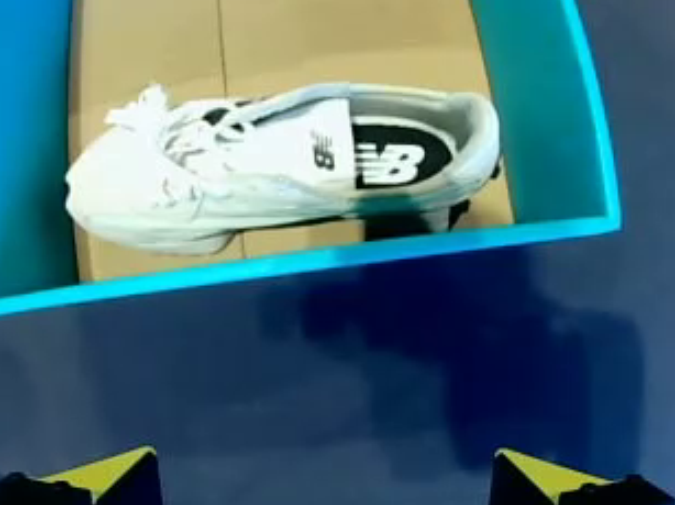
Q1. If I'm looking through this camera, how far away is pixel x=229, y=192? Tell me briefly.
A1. 24.6cm.

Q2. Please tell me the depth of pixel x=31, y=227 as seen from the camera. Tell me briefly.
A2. It's about 28.2cm away.

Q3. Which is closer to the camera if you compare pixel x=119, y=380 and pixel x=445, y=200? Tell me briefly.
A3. Pretty sure it's pixel x=445, y=200.

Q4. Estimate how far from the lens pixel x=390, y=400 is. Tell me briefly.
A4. Depth: 34.8cm.

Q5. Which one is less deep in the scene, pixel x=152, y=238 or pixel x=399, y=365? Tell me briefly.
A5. Going with pixel x=152, y=238.

